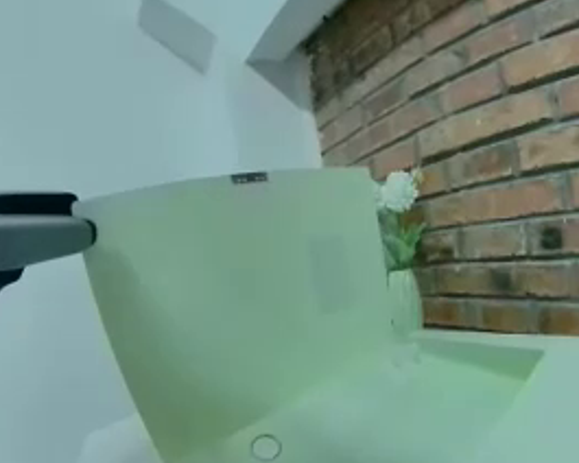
how far away is the spot at (x=254, y=422) from the camera in this shot
Tell me briefly.
=> Depth: 0.307 meters.
From the camera's point of view, is the spot at (x=370, y=363) or the cover at (x=239, y=328) farther away? Tell me briefly.
=> The spot at (x=370, y=363) is the farther one.
Estimate how far from the lens the spot at (x=180, y=402) is. Tell me briefly.
=> 0.286 meters, roughly.
what depth is the spot at (x=208, y=228) at
Tell me briefly.
=> Looks like 0.320 meters.
The spot at (x=483, y=129) further away than the spot at (x=84, y=383)?
=> No
